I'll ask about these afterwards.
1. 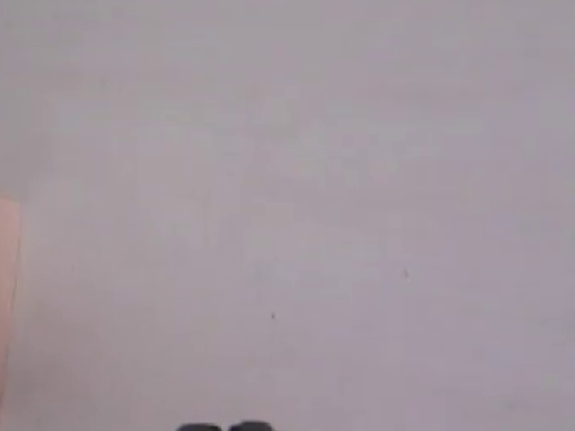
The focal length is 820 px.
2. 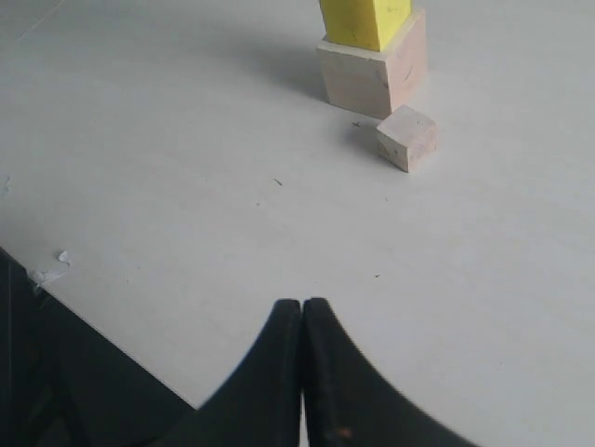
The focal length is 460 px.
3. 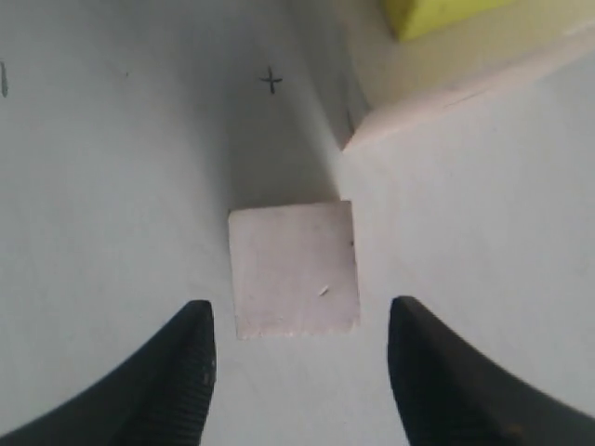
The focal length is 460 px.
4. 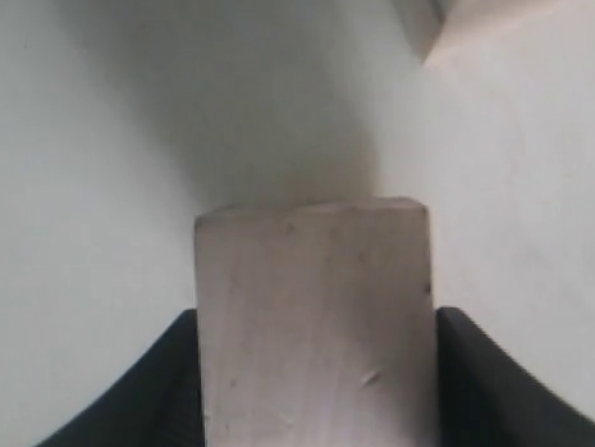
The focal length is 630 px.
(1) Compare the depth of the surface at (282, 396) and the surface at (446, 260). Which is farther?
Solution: The surface at (446, 260).
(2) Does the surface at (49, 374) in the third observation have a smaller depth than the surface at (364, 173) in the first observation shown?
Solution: Yes.
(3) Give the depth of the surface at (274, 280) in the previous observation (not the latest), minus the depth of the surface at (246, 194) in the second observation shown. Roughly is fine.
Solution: -14 inches.
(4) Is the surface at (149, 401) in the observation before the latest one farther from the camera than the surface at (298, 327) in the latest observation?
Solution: No.
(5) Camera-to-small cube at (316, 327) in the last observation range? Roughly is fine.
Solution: 4 inches.
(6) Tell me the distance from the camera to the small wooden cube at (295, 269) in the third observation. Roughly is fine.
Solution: 6 inches.
